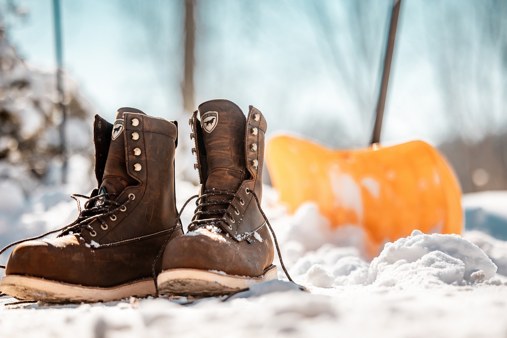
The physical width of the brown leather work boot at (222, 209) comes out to 3.7 inches.
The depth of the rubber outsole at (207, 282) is 22.8 inches.
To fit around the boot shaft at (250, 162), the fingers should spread 3.9 inches.
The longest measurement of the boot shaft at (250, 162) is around 8.2 inches.
